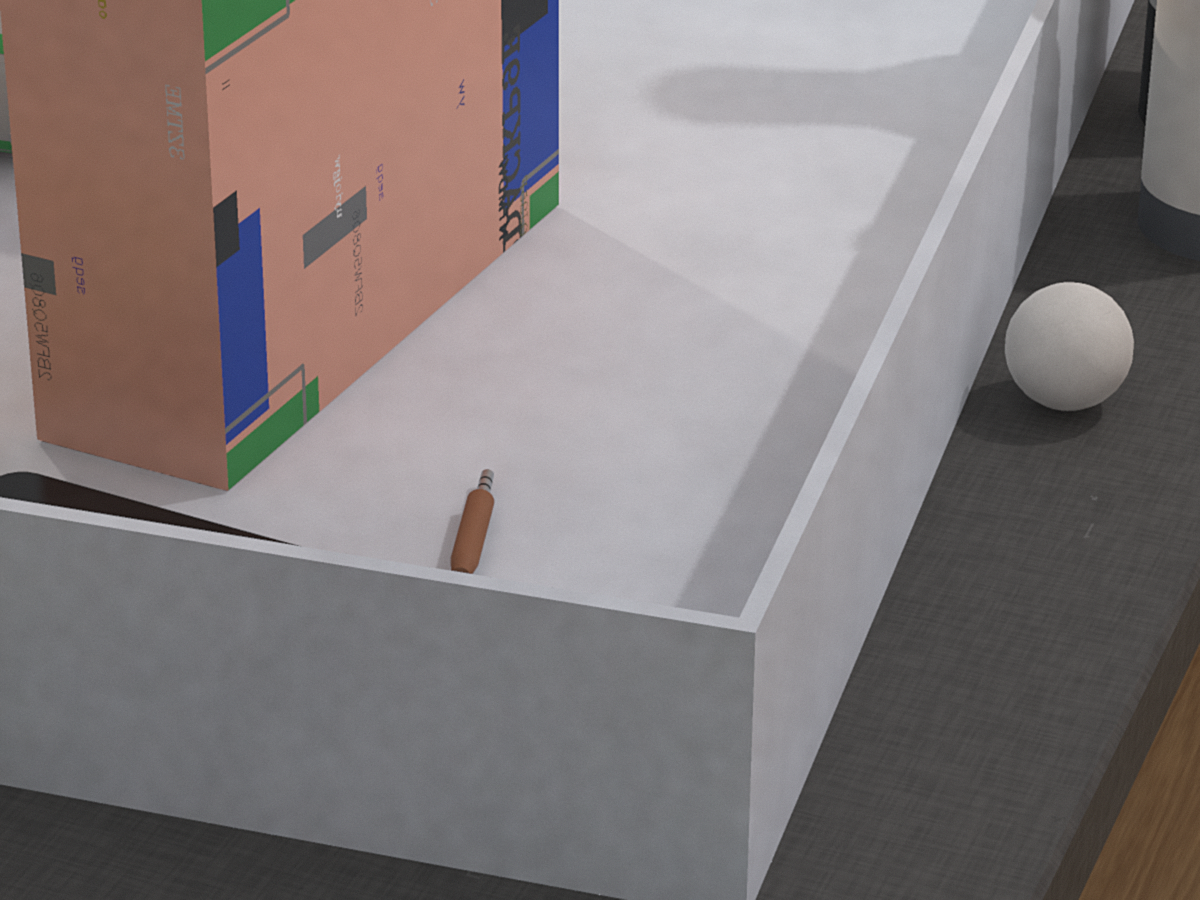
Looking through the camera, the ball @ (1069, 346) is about 94.2 cm away.
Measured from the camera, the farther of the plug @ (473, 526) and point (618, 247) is point (618, 247).
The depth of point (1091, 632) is 86.7 cm.
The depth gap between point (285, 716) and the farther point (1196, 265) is 26.6 cm.
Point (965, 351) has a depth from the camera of 95.6 cm.
